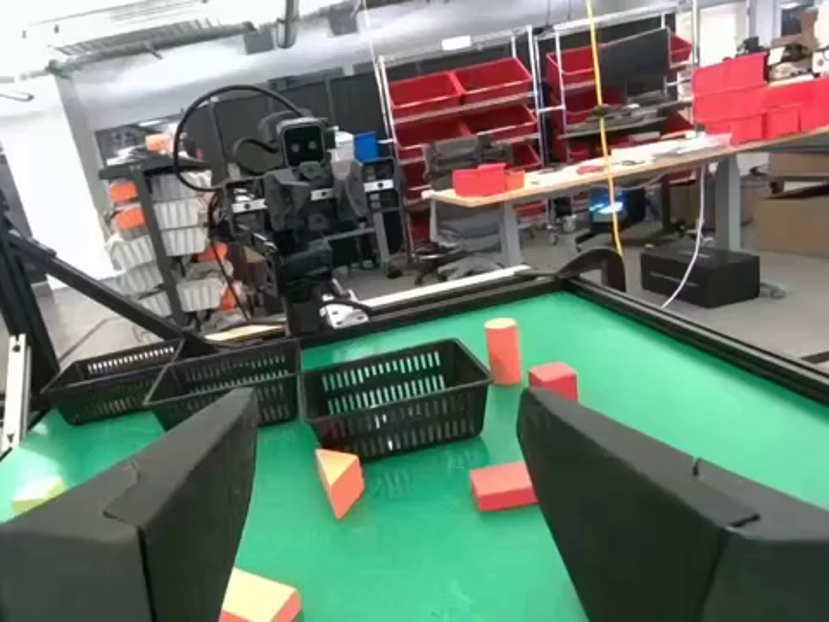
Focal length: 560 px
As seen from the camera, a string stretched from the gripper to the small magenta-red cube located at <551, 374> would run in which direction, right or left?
right
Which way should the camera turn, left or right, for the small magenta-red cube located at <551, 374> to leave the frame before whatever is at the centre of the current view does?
left
